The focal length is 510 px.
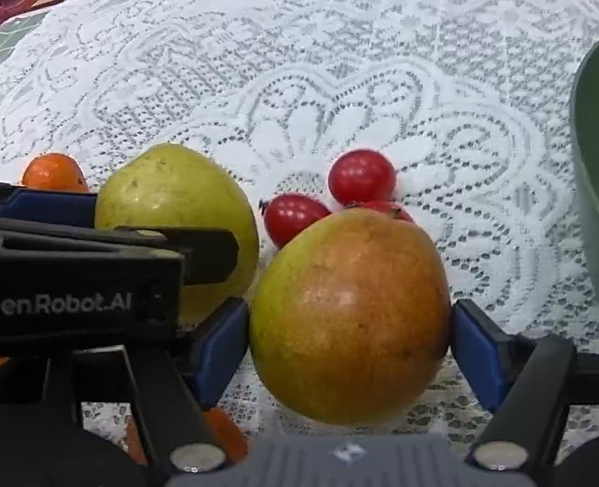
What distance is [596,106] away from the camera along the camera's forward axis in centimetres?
16.9

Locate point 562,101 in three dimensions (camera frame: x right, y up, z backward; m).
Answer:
(0.151, 0.080, -0.263)

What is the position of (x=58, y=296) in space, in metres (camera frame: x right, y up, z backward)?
(-0.046, -0.011, -0.091)

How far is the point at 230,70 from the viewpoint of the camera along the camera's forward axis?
366 millimetres

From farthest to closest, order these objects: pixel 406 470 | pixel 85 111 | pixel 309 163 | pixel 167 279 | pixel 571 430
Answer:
pixel 85 111
pixel 309 163
pixel 571 430
pixel 167 279
pixel 406 470

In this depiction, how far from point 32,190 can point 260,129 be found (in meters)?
0.161

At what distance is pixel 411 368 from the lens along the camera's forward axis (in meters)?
0.128

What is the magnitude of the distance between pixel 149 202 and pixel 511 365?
133 mm

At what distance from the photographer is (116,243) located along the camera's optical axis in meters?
0.122

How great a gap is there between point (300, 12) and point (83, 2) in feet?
1.158

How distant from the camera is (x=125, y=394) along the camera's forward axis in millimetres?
95

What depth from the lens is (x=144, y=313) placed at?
11.1 cm

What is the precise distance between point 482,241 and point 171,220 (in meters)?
0.134

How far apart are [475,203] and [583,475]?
19.9cm

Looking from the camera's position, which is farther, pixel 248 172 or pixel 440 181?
pixel 248 172

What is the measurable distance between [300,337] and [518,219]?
14.2 centimetres

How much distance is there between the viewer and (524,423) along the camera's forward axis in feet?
0.211

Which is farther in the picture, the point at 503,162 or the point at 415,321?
the point at 503,162

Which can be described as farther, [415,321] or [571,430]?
[571,430]

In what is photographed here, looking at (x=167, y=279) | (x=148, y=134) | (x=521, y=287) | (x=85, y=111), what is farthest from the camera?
(x=85, y=111)

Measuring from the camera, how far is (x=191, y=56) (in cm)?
39.7

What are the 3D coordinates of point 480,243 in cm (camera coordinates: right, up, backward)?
(8.0, -0.1, -22.1)

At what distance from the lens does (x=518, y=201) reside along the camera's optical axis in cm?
22.9
